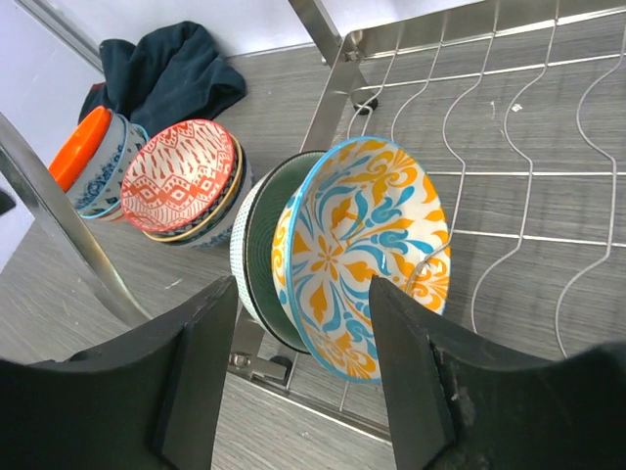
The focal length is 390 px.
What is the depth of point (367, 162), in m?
0.200
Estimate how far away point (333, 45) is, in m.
0.316
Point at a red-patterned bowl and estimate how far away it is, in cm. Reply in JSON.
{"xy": [179, 173], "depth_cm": 39.2}
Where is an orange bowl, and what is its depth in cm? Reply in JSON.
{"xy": [81, 146], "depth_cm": 36.7}
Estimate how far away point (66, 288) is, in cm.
51.0
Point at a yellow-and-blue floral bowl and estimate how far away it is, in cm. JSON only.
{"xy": [364, 217], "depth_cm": 22.4}
